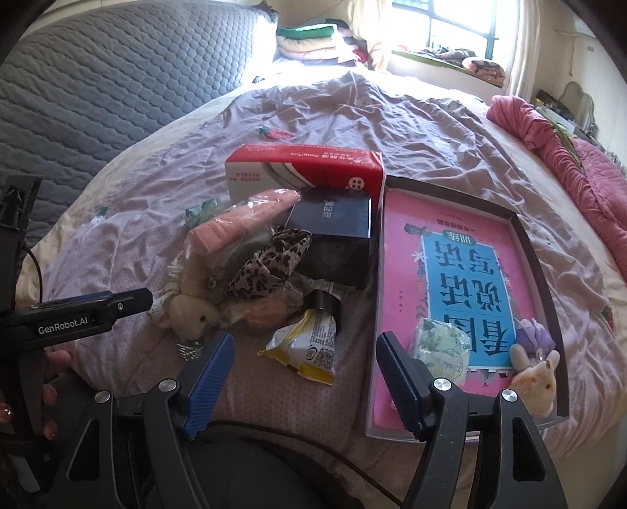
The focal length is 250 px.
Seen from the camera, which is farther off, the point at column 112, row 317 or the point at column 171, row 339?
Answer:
The point at column 171, row 339
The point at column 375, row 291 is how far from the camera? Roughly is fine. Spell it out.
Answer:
Twenty-three centimetres
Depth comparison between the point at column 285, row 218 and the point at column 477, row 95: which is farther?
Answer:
The point at column 477, row 95
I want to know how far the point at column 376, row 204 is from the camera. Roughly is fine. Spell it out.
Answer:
Twenty-five centimetres
